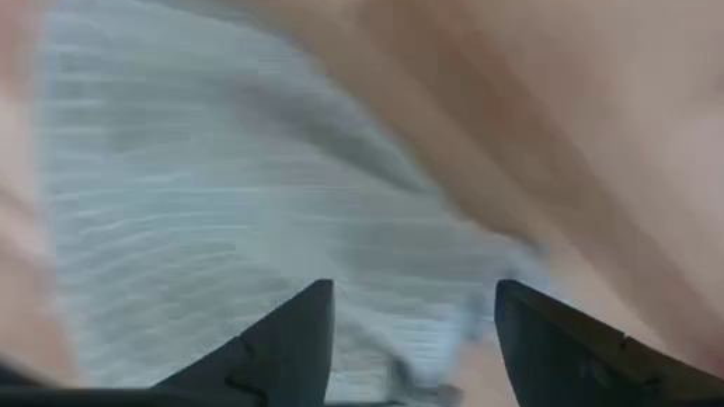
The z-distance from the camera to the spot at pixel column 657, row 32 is 11cm.
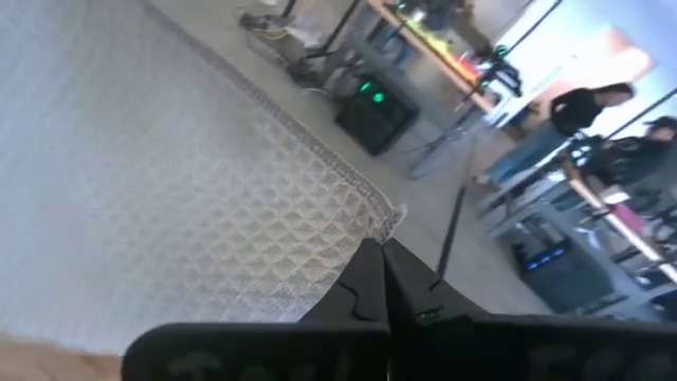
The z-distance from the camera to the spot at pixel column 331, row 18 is 319cm.
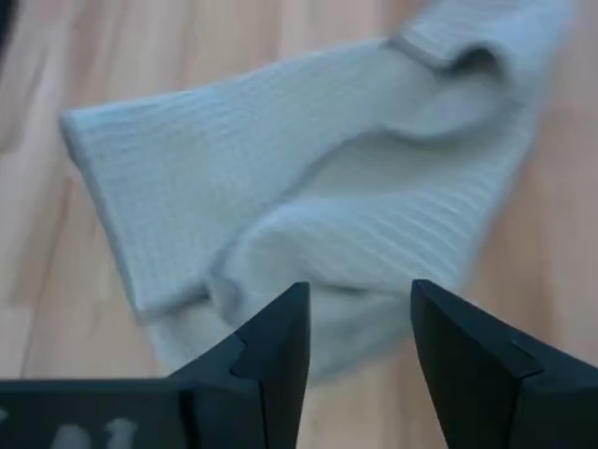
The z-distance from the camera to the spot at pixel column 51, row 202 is 29cm.
